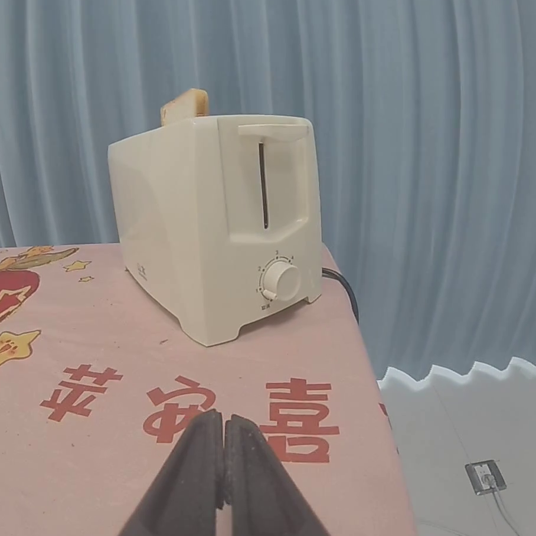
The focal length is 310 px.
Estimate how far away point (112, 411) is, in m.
0.166
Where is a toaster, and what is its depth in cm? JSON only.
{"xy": [221, 228], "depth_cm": 20.0}
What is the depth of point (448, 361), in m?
1.012
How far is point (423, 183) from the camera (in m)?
0.824
